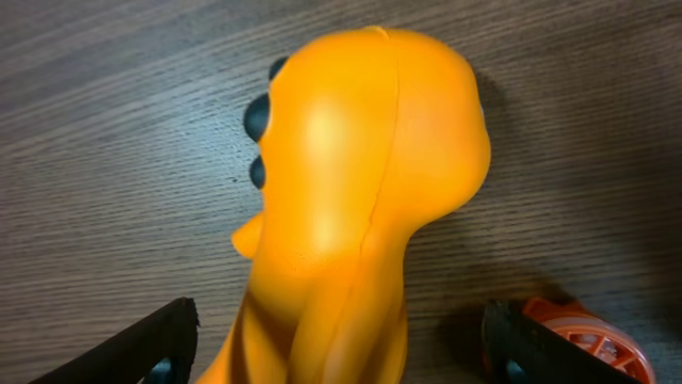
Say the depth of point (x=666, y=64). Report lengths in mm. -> The camera is 125 mm from point (x=666, y=64).
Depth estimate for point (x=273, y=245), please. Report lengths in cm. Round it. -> Roughly 9 cm from the viewpoint.
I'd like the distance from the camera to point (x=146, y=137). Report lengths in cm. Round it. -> 16 cm, roughly.
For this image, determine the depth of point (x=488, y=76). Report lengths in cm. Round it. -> Point (x=488, y=76) sits about 13 cm away.
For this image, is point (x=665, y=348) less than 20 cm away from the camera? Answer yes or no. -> yes
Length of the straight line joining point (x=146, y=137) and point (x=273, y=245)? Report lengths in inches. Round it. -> I'd say 4 in.
